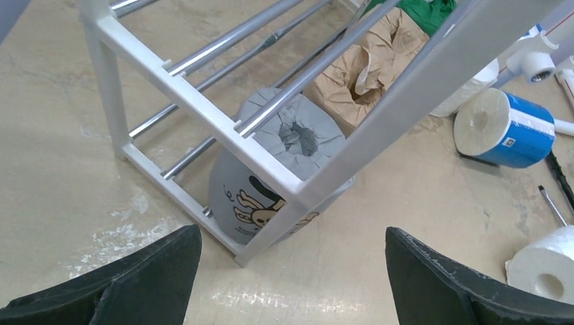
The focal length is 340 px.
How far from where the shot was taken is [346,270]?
0.405 m

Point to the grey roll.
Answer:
[287,161]

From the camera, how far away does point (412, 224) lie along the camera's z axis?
1.527 feet

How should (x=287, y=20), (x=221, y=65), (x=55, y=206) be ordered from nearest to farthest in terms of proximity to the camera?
(x=55, y=206)
(x=221, y=65)
(x=287, y=20)

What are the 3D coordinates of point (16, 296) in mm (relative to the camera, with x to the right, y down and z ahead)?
(-231, 115, 301)

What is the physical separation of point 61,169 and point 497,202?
0.608 m

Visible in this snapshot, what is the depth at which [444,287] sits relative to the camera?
0.079 metres

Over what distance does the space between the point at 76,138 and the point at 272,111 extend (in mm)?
255

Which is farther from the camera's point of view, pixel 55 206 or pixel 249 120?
pixel 55 206

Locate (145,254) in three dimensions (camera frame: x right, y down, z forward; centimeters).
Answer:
(-4.3, 2.8, 10.7)

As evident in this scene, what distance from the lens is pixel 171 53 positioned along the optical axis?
0.459 m

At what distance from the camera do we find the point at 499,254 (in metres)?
0.494

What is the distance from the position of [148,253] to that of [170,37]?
0.426 m

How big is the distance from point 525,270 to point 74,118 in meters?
0.598

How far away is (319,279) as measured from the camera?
0.390 m

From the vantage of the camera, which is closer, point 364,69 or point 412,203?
point 364,69

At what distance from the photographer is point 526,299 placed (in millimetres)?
68

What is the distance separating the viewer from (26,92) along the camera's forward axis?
1.244 feet
